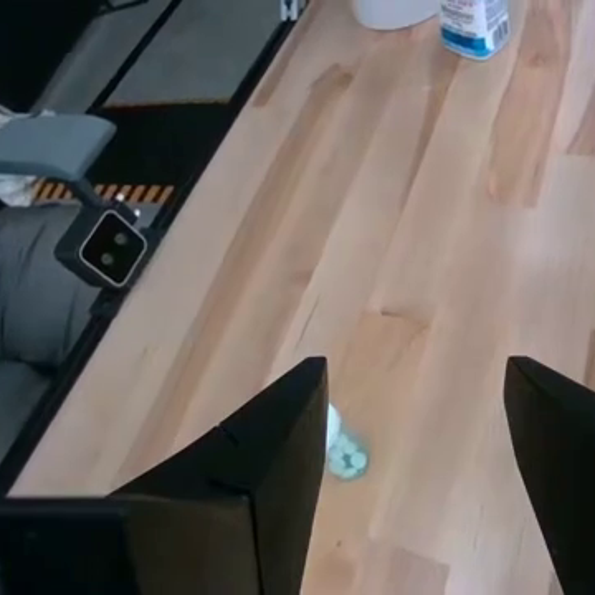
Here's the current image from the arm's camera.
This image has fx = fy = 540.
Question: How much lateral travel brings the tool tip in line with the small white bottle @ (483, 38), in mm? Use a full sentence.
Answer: The lateral move that lines the hand up with the small white bottle @ (483, 38) is 73 mm to the right.

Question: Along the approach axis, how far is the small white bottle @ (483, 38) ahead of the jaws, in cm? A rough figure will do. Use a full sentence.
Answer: The remaining forward travel before the fingers are even with the small white bottle @ (483, 38) is 37 cm.

